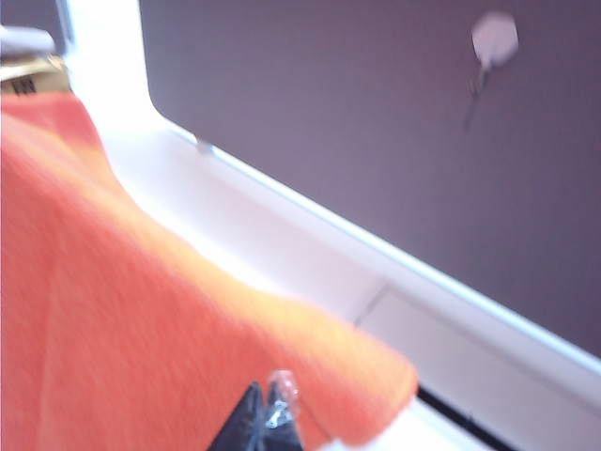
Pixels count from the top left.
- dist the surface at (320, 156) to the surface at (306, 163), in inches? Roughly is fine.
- About 1 inch, straight-line.
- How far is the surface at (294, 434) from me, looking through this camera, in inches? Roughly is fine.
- I'd say 3 inches.
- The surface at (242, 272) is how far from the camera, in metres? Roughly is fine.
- Somewhere near 0.44 metres.
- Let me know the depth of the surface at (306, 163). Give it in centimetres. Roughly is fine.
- Roughly 47 centimetres.
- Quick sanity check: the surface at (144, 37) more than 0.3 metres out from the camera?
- yes
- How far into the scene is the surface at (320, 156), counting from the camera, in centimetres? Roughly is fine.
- 46 centimetres, roughly.
